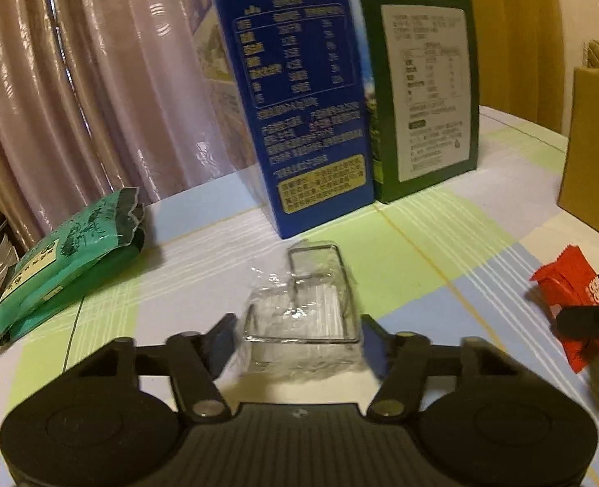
Along the viewing direction, how far away is pixel (93,294)?
9.5 inches.

Along the viewing direction, how far away is pixel (380,350)?
4.1 inches.

Along the viewing direction, how far away is pixel (203,9)?
6.7 inches.

Along the viewing direction, how far away is pixel (396,94)?
8.2 inches.

Along the viewing direction, how far away is pixel (532,85)?
19.3 inches.

